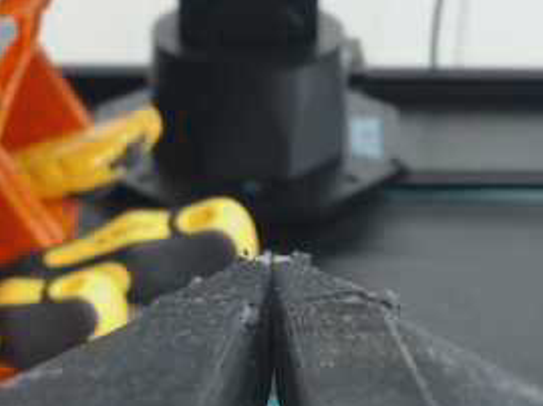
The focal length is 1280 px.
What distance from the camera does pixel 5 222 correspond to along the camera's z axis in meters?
0.438

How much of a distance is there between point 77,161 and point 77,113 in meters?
0.058

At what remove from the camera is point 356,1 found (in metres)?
2.262

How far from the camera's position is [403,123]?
939 millimetres

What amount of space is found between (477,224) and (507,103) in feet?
0.665

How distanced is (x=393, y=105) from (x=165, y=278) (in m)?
0.590

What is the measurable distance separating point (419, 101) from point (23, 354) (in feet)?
2.075

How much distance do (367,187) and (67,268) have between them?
1.401 feet

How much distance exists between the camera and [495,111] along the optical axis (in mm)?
961

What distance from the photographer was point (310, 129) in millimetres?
792

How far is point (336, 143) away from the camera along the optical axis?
0.822 meters

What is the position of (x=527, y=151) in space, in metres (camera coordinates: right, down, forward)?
(0.181, -0.036, 0.900)

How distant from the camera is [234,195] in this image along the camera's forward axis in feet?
2.587

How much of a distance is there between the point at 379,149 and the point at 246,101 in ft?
0.441

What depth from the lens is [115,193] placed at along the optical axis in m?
0.803

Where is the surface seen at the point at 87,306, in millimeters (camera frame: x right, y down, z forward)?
(-54, 31, 379)

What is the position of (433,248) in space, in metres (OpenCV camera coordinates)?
(0.098, 0.027, 0.772)

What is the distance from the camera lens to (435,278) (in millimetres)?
741
